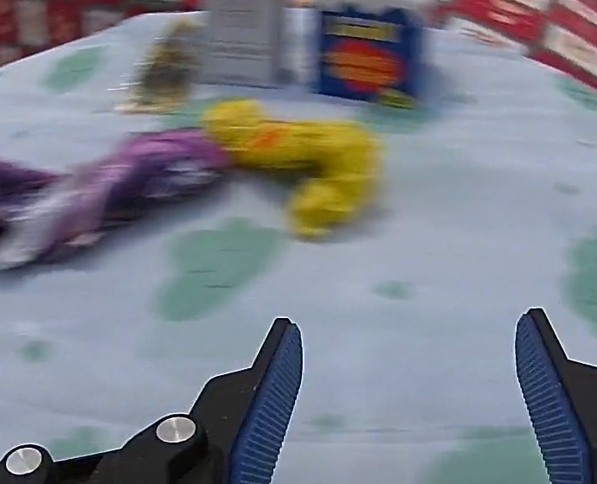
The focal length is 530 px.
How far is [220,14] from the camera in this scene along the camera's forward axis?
1.088ft

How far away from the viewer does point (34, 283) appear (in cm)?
22.8

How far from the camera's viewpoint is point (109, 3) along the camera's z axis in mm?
628

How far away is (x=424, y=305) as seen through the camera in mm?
216

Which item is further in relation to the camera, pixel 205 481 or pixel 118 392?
pixel 118 392

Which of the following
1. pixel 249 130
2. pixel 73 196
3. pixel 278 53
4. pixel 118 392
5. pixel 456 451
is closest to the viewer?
pixel 456 451

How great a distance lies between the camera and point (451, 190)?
271 millimetres

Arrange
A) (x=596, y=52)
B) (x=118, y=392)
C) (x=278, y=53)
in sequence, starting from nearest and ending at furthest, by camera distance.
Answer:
(x=118, y=392), (x=278, y=53), (x=596, y=52)

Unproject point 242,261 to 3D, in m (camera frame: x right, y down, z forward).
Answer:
(-0.025, 0.009, 0.239)

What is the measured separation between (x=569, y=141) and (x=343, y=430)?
23.3 cm

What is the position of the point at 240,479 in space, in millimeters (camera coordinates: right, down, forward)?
(-10, 36, 76)

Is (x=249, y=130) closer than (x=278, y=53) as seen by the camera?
Yes

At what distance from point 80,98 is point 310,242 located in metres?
0.209

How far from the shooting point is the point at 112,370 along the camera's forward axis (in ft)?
0.644

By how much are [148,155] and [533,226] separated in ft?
0.627

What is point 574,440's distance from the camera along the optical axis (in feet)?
0.237

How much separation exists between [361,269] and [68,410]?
0.137 meters

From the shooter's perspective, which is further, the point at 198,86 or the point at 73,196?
the point at 198,86

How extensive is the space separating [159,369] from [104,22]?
0.608m

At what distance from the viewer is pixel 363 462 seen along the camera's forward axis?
0.549 feet

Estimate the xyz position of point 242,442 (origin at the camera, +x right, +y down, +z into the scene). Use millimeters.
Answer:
(-10, 32, 81)

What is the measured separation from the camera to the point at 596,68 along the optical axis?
19.87 inches

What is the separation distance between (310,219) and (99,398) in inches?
4.85
